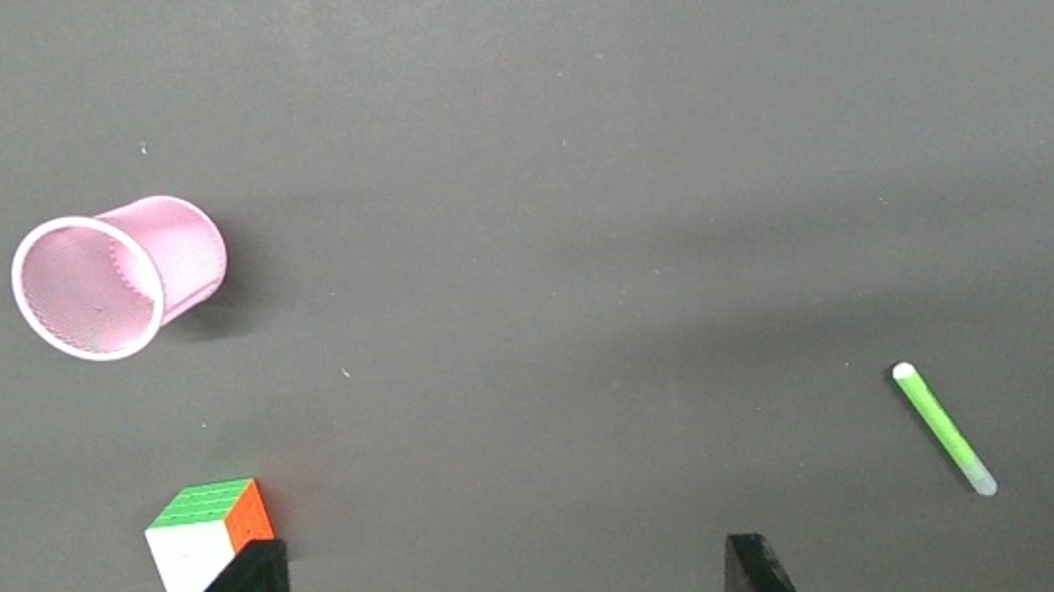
I'm about to grab the pink cup located at (99, 282). How wide is it? -> 8.4 centimetres wide.
Guess how far the green marker located at (907, 375) is from the lens. -> 54.5 centimetres from the camera.
need distance the green marker located at (907, 375) to the pink cup located at (99, 282) -> Looks like 57.0 centimetres.
